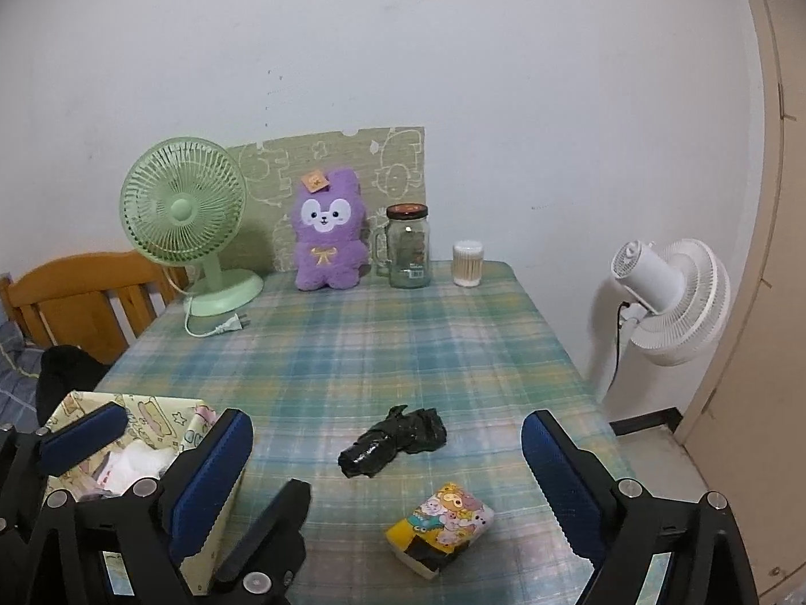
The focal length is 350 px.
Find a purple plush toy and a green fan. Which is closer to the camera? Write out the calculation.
Purple plush toy: at (327, 220), depth ≈ 60.1 cm
Green fan: at (184, 191), depth ≈ 45.0 cm
Depths: 45.0 < 60.1
Closer: green fan
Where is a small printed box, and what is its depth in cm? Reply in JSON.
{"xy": [450, 519], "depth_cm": 23.8}
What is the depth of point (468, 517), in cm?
23.8
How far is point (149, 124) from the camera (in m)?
0.552
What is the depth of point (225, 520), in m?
0.252
